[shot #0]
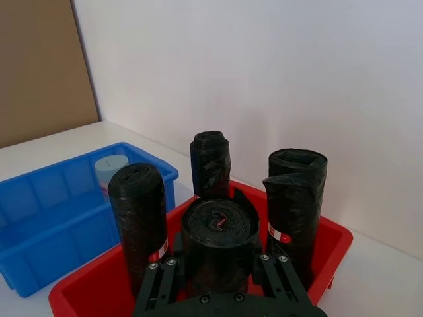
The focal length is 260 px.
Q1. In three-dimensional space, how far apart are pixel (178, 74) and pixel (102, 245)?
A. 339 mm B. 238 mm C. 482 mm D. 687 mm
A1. A. 339 mm

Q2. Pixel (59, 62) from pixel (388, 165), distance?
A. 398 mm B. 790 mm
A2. B. 790 mm

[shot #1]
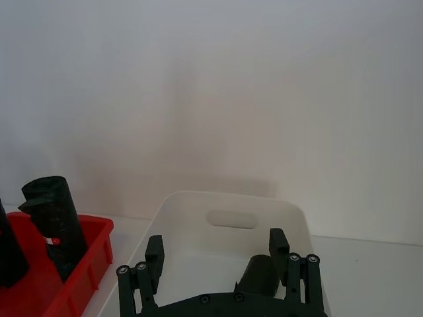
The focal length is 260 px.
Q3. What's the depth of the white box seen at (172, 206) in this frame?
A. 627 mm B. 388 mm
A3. B. 388 mm

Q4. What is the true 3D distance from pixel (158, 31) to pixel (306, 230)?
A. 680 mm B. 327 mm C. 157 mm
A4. B. 327 mm

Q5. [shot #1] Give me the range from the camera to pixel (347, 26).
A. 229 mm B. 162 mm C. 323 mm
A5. C. 323 mm

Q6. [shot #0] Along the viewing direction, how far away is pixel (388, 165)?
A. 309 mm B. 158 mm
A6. A. 309 mm

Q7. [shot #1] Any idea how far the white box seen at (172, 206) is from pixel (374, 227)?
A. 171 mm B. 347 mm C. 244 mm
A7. B. 347 mm

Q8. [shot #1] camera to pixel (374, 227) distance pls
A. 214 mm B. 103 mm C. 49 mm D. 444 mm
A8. D. 444 mm

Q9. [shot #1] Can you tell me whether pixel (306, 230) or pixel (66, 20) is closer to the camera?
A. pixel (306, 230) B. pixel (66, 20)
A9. A. pixel (306, 230)

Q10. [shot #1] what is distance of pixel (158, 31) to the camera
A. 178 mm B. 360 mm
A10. B. 360 mm

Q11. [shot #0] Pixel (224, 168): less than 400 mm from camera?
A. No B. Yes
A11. B. Yes

